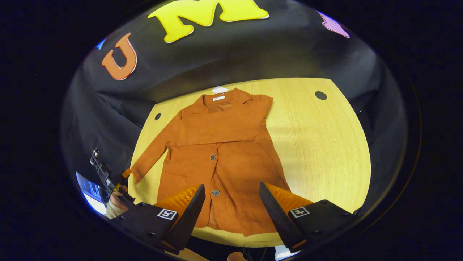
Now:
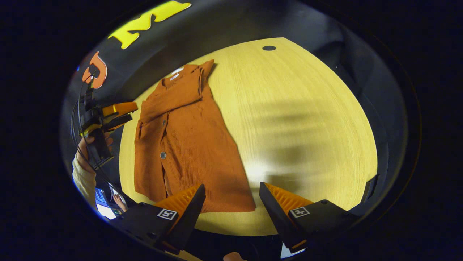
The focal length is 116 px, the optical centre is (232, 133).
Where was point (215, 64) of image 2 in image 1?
[272, 102]
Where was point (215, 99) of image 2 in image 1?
[275, 147]
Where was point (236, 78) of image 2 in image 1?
[294, 127]
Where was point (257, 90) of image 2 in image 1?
[311, 147]
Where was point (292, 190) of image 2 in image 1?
hidden
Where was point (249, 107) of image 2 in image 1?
[304, 163]
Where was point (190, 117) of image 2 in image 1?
[249, 160]
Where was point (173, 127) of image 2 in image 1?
[227, 165]
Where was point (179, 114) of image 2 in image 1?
[234, 152]
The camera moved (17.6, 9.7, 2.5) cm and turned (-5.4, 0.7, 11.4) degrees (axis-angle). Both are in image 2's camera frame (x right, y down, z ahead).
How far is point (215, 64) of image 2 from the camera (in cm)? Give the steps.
Same point in image 1: (272, 102)
Lens distortion: too large to triangulate
Estimated depth ≈ 38.8 cm
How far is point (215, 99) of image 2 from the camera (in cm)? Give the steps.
Same point in image 1: (275, 147)
Lens distortion: too large to triangulate
Estimated depth ≈ 31.3 cm
